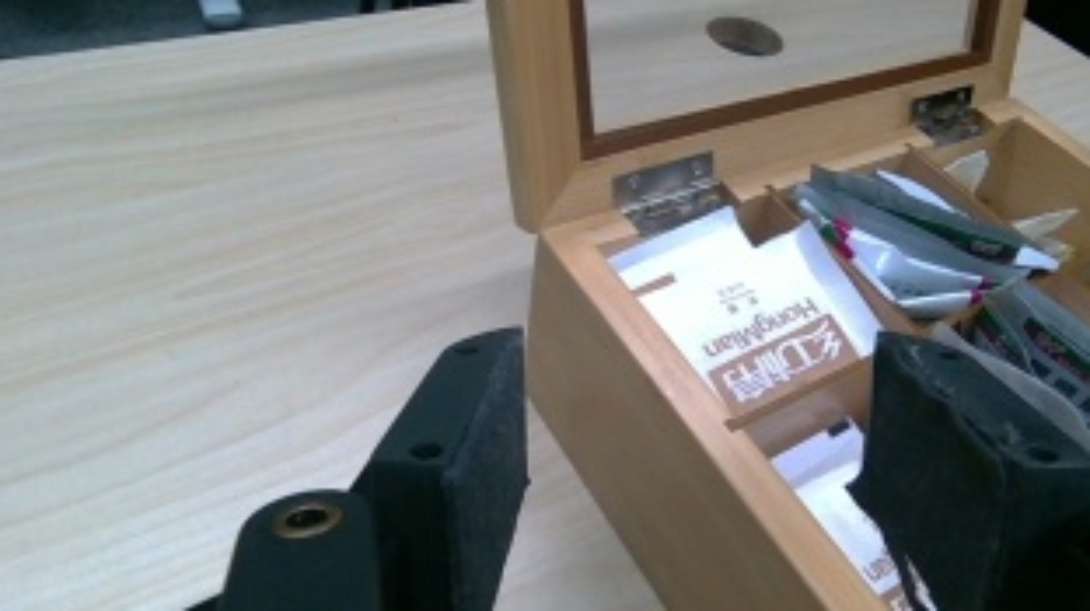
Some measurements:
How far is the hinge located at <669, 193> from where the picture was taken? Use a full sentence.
From the viewpoint of this photo, the hinge located at <669, 193> is 9.3 inches away.

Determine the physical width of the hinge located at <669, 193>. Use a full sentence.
Measured across, the hinge located at <669, 193> comes to 0.8 inches.

